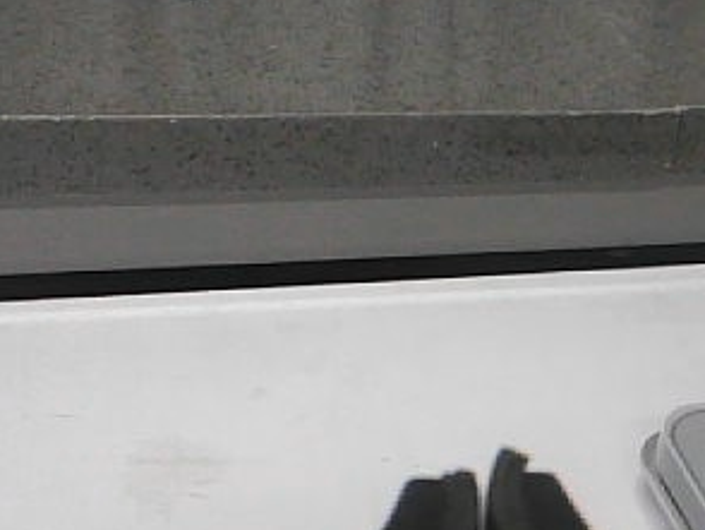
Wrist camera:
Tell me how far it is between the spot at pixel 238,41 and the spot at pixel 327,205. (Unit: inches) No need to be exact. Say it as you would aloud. four inches
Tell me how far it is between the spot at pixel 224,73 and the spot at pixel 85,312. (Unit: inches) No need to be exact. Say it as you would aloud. five inches
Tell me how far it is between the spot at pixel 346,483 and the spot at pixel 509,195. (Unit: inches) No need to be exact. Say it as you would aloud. eight inches
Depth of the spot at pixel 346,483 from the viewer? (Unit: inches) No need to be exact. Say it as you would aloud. nineteen inches
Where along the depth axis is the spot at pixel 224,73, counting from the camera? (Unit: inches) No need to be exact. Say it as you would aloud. twenty-three inches
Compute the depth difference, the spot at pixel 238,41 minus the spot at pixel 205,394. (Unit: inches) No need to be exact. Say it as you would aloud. four inches
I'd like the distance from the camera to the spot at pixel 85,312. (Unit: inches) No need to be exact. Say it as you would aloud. twenty-three inches
